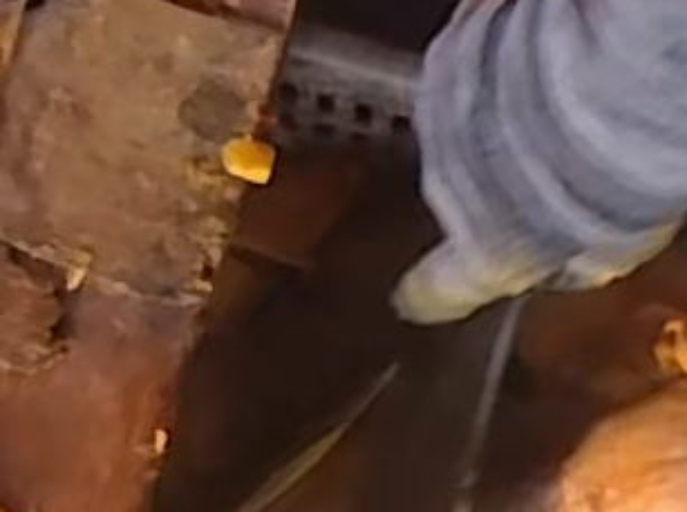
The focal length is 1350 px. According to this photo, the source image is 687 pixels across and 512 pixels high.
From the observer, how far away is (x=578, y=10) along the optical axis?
1.195 ft

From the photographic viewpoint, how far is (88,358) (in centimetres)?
39.8

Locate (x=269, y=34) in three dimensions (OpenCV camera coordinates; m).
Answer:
(-0.023, -0.069, 0.419)

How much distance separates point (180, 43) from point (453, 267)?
0.110 m

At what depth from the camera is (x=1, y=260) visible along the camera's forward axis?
40.5 centimetres

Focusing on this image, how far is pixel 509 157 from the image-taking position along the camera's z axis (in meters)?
0.370

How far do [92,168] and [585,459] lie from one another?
169mm

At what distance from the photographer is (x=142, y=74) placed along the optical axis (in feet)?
1.370

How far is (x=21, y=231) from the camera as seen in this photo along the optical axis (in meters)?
0.407

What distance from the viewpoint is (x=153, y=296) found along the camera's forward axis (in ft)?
1.317

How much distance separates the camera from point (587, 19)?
1.187ft

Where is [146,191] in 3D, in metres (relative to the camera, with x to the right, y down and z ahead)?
(-0.060, -0.020, 0.408)

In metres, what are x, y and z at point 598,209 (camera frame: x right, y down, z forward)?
(0.069, -0.013, 0.369)

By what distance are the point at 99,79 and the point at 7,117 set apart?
3.1 cm

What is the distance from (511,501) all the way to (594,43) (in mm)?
147

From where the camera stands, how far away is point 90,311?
401mm

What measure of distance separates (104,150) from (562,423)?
260 mm

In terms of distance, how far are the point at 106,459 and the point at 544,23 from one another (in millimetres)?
175
